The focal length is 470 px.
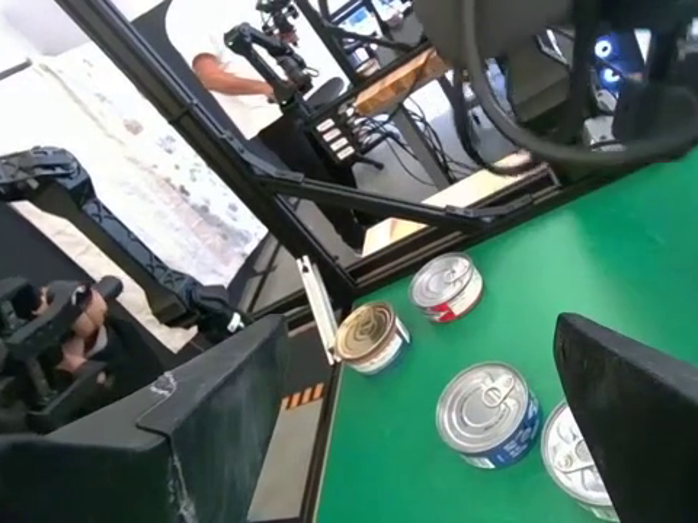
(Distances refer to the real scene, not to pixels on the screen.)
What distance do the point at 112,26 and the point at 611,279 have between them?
0.565 m

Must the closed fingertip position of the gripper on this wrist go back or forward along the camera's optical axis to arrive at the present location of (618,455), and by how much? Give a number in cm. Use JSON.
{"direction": "back", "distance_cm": 2.7}

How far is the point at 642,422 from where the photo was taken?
0.074 metres

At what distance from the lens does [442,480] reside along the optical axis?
0.402 meters

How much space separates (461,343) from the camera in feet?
1.647

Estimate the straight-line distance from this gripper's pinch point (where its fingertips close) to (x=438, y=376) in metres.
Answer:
0.402

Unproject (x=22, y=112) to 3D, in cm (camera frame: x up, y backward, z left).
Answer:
(76.5, -253.4, 166.6)

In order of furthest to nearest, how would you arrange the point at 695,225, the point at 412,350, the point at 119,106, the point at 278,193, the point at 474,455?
1. the point at 119,106
2. the point at 278,193
3. the point at 412,350
4. the point at 695,225
5. the point at 474,455

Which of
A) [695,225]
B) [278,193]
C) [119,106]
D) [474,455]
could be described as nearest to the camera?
[474,455]

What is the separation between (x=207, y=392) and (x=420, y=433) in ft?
1.376

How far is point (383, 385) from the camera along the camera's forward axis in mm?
536

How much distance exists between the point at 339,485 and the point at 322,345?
0.753ft

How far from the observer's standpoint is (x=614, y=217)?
0.487 metres

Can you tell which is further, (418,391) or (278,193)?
(278,193)

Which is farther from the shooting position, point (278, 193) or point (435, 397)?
point (278, 193)

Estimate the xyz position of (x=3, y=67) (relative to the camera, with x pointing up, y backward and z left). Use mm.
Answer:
(1001, -2554, 1773)

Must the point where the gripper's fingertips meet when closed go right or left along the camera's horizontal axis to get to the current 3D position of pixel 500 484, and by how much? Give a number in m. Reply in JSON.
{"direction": "right", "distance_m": 0.101}

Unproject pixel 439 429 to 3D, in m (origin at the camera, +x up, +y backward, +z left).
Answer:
(-0.144, -0.400, -0.078)

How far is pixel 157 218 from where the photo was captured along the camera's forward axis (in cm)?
285.5

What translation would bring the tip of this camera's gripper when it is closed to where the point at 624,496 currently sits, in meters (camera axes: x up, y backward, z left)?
(-0.024, 0.028, -0.029)

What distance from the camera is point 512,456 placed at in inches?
14.36

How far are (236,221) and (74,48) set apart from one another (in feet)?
4.376

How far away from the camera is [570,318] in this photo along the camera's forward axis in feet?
0.330

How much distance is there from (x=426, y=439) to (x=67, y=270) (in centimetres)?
217.5

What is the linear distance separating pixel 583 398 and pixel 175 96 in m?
0.560

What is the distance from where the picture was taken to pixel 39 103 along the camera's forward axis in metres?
2.607

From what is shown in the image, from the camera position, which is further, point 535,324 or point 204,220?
point 204,220
